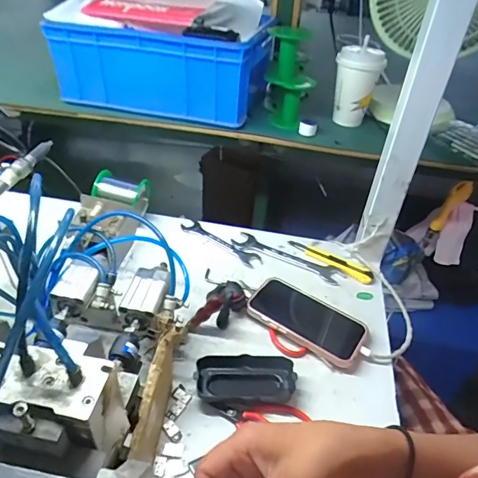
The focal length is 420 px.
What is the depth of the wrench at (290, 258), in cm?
64.8
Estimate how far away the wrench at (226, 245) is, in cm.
67.2
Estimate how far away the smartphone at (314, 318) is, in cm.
54.5
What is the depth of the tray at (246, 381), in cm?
46.9
